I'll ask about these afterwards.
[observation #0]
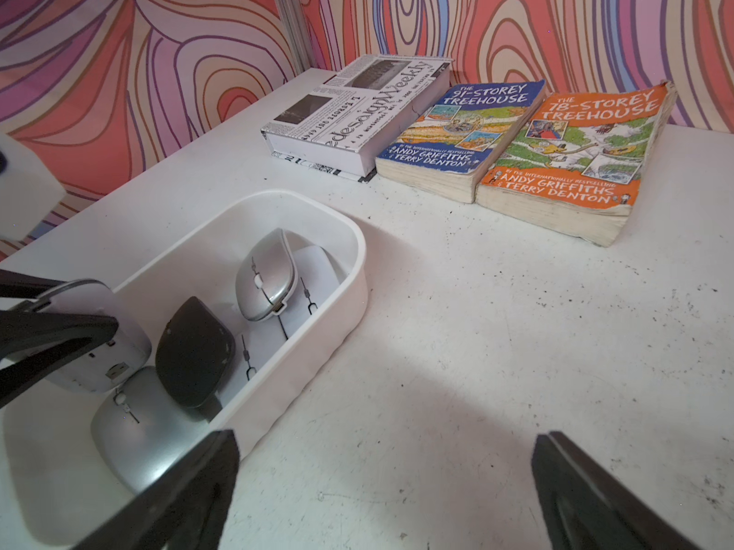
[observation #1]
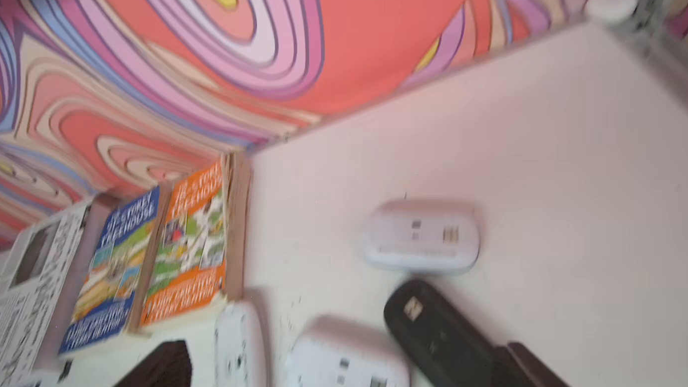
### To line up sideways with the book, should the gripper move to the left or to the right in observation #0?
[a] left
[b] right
[b] right

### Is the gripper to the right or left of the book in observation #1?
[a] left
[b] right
[b] right

